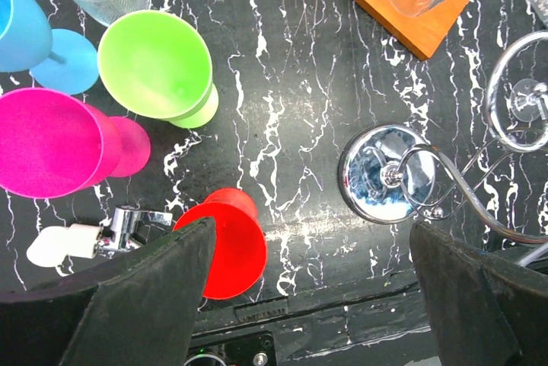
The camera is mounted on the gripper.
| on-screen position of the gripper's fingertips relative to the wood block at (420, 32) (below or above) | below |
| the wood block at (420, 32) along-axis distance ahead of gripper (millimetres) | 375 |
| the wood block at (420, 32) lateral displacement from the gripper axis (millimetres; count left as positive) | -147 |
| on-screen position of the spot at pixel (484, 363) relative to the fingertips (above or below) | below |
